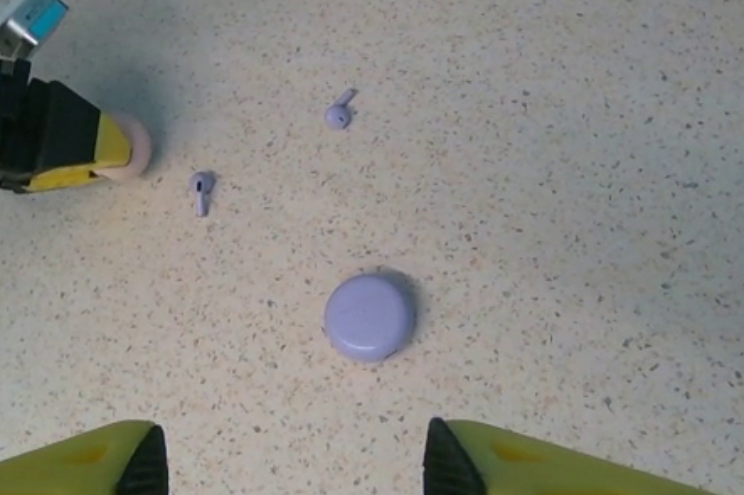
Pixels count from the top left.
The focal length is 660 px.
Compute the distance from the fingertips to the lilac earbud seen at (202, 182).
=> 0.365 meters
